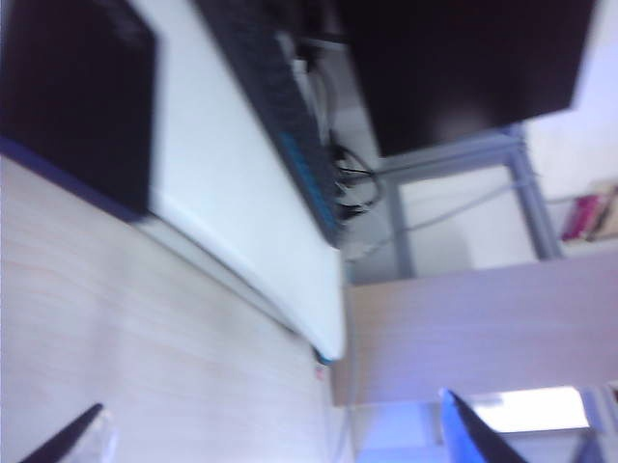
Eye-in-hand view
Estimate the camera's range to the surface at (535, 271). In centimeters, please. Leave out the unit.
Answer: 70.5
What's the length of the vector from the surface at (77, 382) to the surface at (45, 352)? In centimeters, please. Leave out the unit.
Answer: 2.7
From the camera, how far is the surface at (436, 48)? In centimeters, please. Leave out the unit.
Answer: 58.9
